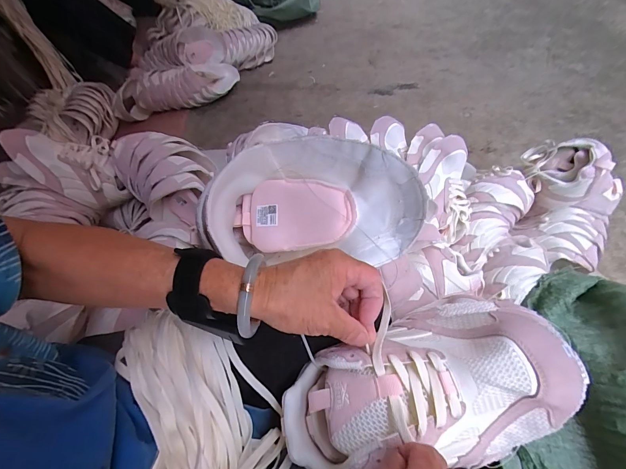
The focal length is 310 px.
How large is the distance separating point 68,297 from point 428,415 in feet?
1.007

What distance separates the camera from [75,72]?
1424 mm

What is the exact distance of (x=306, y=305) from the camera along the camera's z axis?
226mm

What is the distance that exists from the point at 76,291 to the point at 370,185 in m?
0.279

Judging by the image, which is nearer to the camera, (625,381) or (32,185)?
(625,381)

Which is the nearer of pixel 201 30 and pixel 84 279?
pixel 84 279

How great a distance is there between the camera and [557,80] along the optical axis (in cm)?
126.4

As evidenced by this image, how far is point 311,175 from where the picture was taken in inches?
13.77

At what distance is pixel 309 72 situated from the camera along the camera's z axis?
138.0 centimetres

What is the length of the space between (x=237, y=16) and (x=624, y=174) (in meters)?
1.684

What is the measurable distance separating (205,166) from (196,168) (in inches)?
1.07

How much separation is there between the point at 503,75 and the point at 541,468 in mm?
1354

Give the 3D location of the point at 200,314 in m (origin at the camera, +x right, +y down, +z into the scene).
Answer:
(-0.092, 0.065, 0.249)

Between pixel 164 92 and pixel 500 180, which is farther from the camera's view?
pixel 164 92

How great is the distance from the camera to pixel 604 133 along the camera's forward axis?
3.566 feet

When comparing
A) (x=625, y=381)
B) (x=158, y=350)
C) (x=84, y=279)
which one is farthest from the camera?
(x=625, y=381)

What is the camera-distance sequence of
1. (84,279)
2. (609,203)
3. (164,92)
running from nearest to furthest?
(84,279) → (609,203) → (164,92)

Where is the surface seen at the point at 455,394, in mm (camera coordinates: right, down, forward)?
(109, 123, 235)

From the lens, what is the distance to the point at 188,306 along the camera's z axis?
0.802 feet

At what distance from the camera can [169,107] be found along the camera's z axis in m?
1.307

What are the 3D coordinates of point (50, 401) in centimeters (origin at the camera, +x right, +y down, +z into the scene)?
(-18.6, 11.9, 21.6)

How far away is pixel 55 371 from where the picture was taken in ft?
0.824

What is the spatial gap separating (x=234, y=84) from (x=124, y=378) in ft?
4.377
